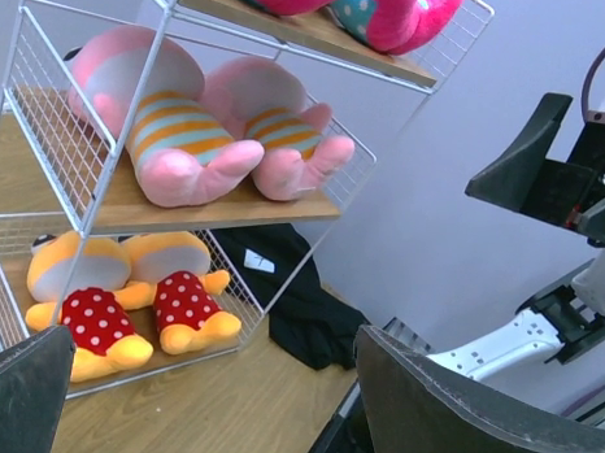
- By how much, and which way, is the stuffed toy located at <252, 95> off to the side of the gripper? Report lengths in millimeters. Tell me briefly.
- 26 millimetres right, roughly.
- How much reach is still needed along the approach axis to get level with the red dotted outfit located at <96, 322>? Report lengths in millimeters. Tell me briefly.
- About 217 millimetres along the axis.
- Which way is the red dotted outfit located at <96, 322>, left or right of the gripper jaws? Tell me briefly.
- Left, no doubt.
- Along the approach direction, how far must the gripper still advance to reach the stuffed toy located at <252, 95>? Report lengths in millimeters. Tell me briefly.
- 360 millimetres in the pointing direction.
- Estimate the left/right move needed to align the gripper with the yellow toy located at <112, 347>. Report lengths in millimeters. Tell me briefly.
- Roughly 116 millimetres left for the yellow toy located at <112, 347>.
